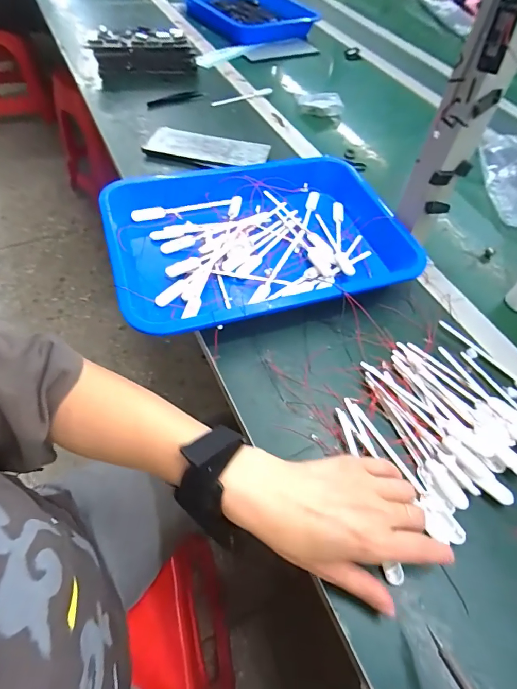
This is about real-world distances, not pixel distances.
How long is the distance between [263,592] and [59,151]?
6.078 ft

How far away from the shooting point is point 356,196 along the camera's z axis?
569 mm

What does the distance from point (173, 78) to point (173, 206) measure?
41.5cm

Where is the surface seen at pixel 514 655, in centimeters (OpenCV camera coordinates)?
(19.0, 23.1, 28.5)

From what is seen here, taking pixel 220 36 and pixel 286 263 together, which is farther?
pixel 220 36

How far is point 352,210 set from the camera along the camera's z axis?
58.0 centimetres

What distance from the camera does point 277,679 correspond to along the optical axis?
800mm

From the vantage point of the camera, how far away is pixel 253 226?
0.53m

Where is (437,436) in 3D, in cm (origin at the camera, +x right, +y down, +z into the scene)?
(17.1, 8.8, 36.7)

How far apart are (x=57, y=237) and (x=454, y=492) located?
157.5cm

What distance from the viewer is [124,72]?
0.76 meters

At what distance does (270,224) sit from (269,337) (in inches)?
7.33

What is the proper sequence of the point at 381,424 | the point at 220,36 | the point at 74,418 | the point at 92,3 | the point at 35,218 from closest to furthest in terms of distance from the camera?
the point at 74,418 → the point at 381,424 → the point at 220,36 → the point at 92,3 → the point at 35,218

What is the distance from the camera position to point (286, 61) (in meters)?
0.91

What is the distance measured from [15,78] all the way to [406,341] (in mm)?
2534

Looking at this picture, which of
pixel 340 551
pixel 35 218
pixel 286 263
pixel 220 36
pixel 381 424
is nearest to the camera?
pixel 340 551

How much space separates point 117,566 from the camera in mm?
510

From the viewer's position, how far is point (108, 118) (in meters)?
0.69

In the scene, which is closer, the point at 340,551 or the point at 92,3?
the point at 340,551

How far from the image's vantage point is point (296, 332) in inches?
17.55

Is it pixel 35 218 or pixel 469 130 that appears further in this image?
pixel 35 218

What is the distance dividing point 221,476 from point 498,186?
2.268ft

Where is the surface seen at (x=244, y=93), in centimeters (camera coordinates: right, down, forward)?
(-2.7, -50.5, 77.3)
